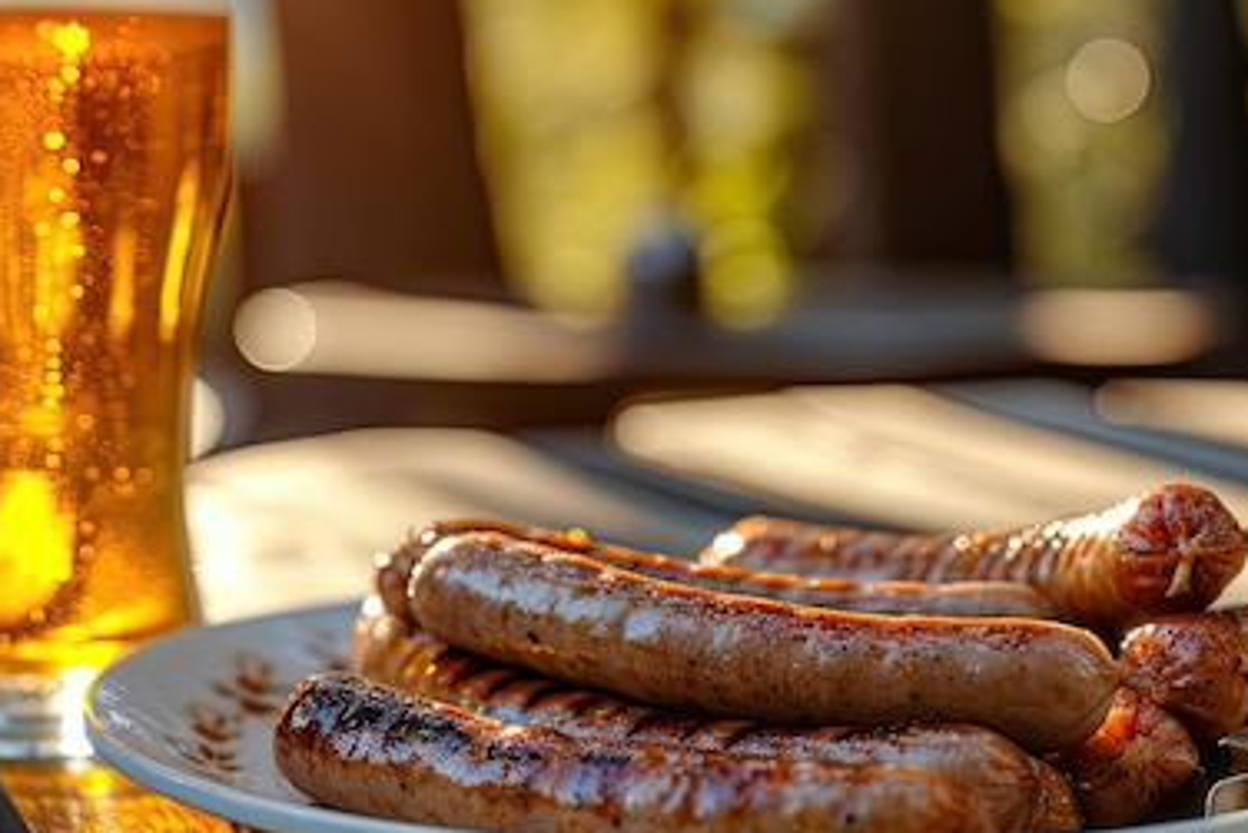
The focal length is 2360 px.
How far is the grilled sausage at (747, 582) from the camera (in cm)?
43.3
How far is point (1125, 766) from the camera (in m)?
0.375
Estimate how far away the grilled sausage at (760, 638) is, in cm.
36.6
